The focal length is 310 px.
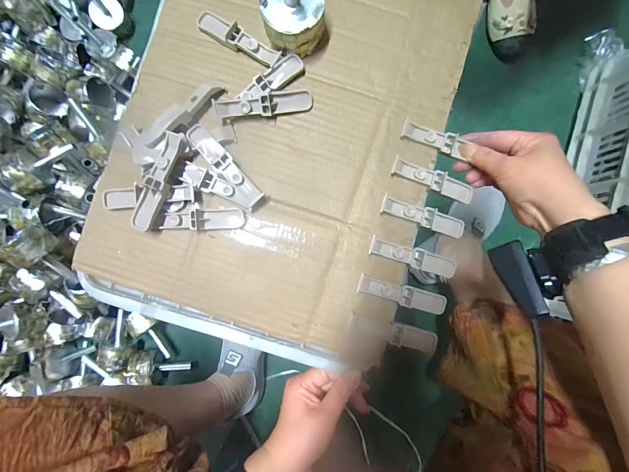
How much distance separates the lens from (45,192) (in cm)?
49.9

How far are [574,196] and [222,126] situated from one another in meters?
0.33

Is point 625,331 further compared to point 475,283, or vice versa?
point 475,283

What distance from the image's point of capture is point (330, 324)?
0.32m

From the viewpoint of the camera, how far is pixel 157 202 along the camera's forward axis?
30.4 cm

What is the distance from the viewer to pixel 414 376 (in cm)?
61.6

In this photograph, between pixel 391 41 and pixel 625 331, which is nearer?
pixel 625 331

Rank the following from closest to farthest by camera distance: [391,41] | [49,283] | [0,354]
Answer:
[391,41] → [49,283] → [0,354]

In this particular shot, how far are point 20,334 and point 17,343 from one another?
80mm

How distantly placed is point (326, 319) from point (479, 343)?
204 millimetres

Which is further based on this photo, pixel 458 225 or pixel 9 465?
pixel 458 225

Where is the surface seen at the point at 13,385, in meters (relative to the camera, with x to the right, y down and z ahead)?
(-0.574, 0.284, 0.580)

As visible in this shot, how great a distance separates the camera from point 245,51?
32.5 centimetres

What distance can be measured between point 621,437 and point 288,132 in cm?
36.2

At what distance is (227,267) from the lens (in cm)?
32.1

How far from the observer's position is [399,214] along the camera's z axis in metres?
0.32

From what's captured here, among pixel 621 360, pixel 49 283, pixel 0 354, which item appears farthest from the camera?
pixel 0 354

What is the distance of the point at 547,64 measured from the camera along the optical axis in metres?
0.66

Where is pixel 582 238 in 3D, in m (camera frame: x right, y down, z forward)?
(0.204, 0.002, 0.233)

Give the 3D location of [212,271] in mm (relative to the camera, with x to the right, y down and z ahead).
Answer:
(-107, 37, 322)

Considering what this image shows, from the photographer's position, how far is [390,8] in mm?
334

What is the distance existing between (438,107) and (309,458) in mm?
380

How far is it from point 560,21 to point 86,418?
1.01m
